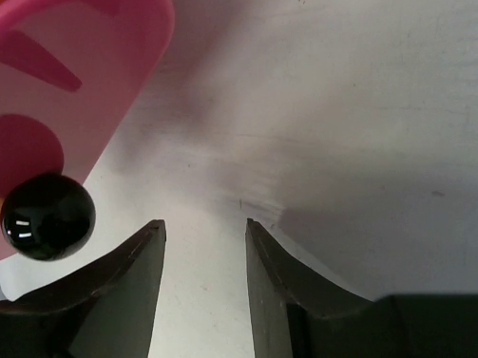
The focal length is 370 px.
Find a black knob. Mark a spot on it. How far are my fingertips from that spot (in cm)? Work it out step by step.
Where the fingertips would meet: at (204, 230), depth ~ 14.9 cm
Black knob: at (47, 214), depth ~ 11.9 cm
Ahead = object depth - fingertip depth = 11.9 - 14.9 = -3.0 cm
Right of the fingertips ~ -4.9 cm
Down from the fingertips ~ -0.8 cm
Total distance = sqrt(ahead**2 + right**2 + down**2) = sqrt((-3.0)**2 + (-4.9)**2 + (-0.8)**2) = 5.8 cm
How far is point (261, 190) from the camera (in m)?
0.154
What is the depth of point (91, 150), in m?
0.131
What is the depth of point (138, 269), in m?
0.101
